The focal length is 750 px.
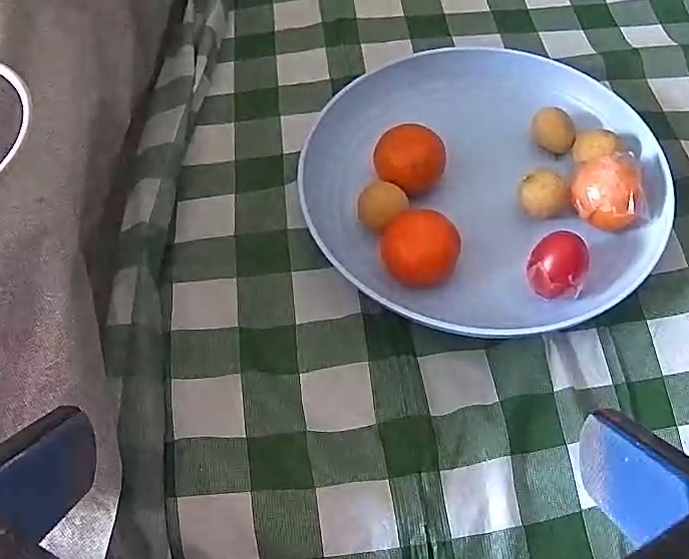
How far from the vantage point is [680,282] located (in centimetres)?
36.2

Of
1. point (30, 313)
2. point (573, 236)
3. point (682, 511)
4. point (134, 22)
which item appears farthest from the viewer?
point (134, 22)

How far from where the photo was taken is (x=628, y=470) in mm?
118

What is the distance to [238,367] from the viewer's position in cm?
35.0

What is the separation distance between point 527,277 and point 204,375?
16.1 centimetres

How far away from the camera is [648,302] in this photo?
35.8 cm

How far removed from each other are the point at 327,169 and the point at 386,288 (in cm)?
7.9

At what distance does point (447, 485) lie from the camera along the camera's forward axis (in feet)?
1.03

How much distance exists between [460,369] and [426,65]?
0.19 meters

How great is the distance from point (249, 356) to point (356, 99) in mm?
163

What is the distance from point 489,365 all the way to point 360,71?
0.722ft

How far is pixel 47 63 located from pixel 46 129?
0.04 m

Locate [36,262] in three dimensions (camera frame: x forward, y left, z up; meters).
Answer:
(0.267, 0.117, 0.005)

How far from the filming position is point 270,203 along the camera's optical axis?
1.341ft

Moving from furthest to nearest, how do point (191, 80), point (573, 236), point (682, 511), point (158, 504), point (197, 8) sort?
point (197, 8)
point (191, 80)
point (573, 236)
point (158, 504)
point (682, 511)

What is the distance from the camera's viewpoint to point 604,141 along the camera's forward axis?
384mm

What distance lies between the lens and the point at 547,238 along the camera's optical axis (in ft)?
1.15

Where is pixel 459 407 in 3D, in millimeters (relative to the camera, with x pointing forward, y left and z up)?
(332, -52, -58)

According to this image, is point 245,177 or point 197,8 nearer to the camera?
point 245,177

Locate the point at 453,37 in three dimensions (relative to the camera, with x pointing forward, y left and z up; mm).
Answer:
(480, -74, 162)

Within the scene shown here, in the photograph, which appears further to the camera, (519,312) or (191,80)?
(191,80)

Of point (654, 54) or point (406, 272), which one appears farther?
point (654, 54)

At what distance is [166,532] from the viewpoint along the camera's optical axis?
0.30 meters
